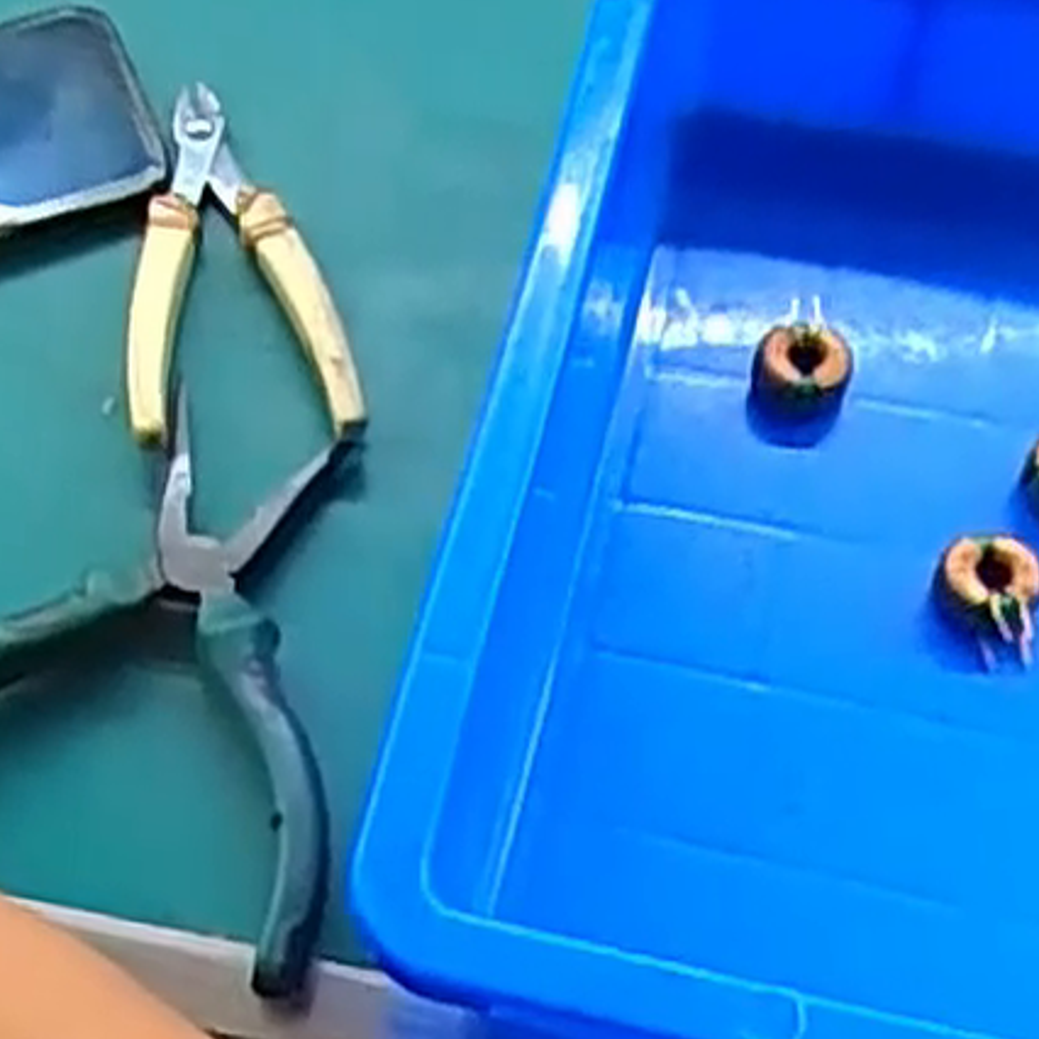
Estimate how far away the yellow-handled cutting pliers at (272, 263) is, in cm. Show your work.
Opposite edges: (190, 86), (350, 439)
Real size across the line of sight: about 10.2 cm
Size in the image = sqrt((350 - 190)^2 + (439 - 86)^2) = 388 px
Focal length: about 1830 px
Distance from the camera = focal length * real size / size in the image = 1830 * 10.2 / 388 = 48.1 cm
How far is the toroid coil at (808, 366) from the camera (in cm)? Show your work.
Opposite edges: (751, 366), (853, 366)
Real size across the line of sight: about 2.5 cm
Size in the image = 853 - 751 = 102 px
Distance from the camera = focal length * real size / size in the image = 1830 * 2.5 / 102 = 44.9 cm
